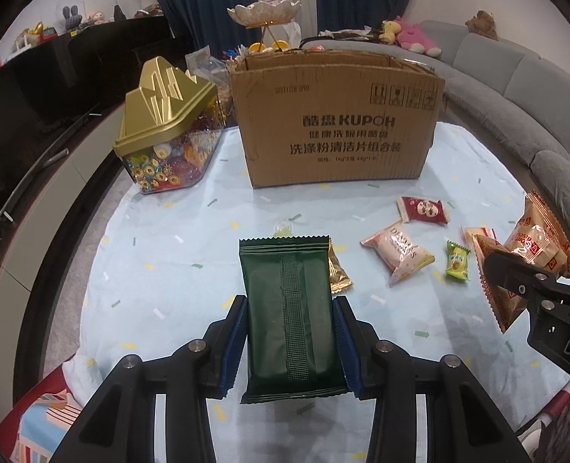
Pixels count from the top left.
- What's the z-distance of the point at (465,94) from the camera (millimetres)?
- 761 millimetres
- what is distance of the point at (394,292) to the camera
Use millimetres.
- 192 millimetres
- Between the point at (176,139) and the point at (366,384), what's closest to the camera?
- the point at (366,384)
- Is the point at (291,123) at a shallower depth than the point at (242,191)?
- yes
